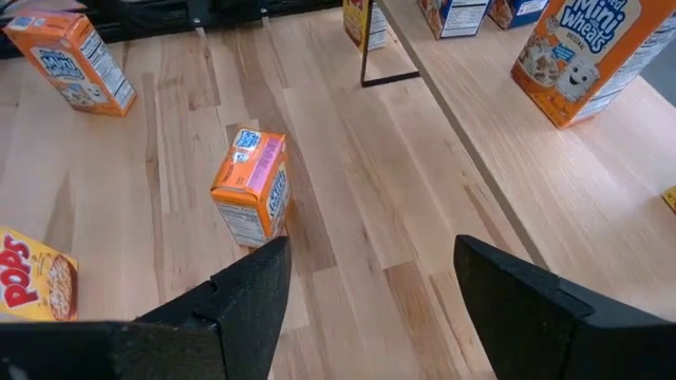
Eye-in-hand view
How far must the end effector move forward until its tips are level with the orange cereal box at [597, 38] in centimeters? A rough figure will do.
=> 16
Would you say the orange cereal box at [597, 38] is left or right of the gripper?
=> right
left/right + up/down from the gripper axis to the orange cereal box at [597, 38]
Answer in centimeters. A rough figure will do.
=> right: 16, up: 7
